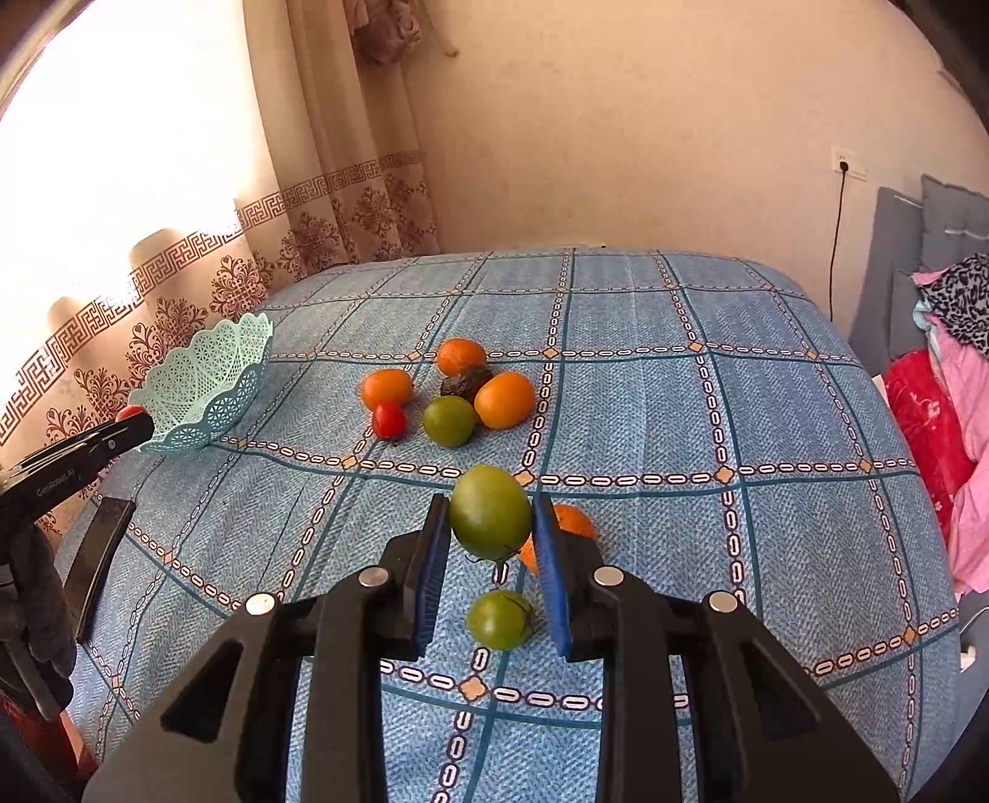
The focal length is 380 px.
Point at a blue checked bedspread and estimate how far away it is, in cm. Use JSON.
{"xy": [726, 444], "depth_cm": 21.6}
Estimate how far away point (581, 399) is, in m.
0.28
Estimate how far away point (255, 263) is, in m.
0.56
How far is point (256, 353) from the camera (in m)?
0.38
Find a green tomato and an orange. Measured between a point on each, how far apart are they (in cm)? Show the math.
Green tomato: pixel (499, 617), depth ≈ 14.9 cm
Orange: pixel (502, 403), depth ≈ 25.5 cm
Difference in the image plane ≈ 9.5 cm
Depth difference = 25.5 - 14.9 = 10.6 cm
Total distance = sqrt(difference in the image plane^2 + depth difference^2) = sqrt(9.5^2 + 10.6^2) = 14.2 cm
